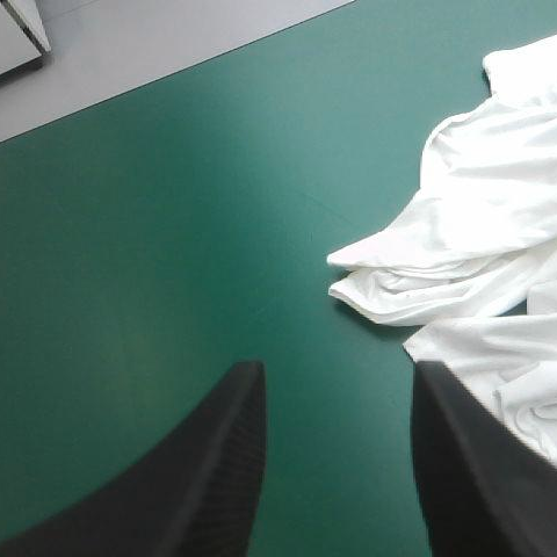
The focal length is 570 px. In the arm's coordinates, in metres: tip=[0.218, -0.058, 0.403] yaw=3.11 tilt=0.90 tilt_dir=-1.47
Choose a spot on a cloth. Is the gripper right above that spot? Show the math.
Cloth: at (533, 208)
Spot straight below the gripper: (429, 528)
Offset right in the image ≈ 0.121 m
Offset up in the image ≈ 0.255 m
Image right, in the arm's axes = (cos(yaw), sin(yaw)) = (cos(3.11), sin(3.11)) = (-1.000, 0.032)
Image up, in the arm's axes = (-sin(yaw), cos(yaw)) = (-0.032, -1.000)
Move = offset right × image right + offset up × image up = 0.121 × (-1.000, 0.032) + 0.255 × (-0.032, -1.000) = (-0.129, -0.251) m
New position = tip + move = (0.218, -0.058) + (-0.129, -0.251) = (0.089, -0.309) m
Distance to move = √((-0.129)² + (-0.251)²) = 0.282 m
Lined up (within 0.02 m)? 0.282 ≥ 0.02, so no
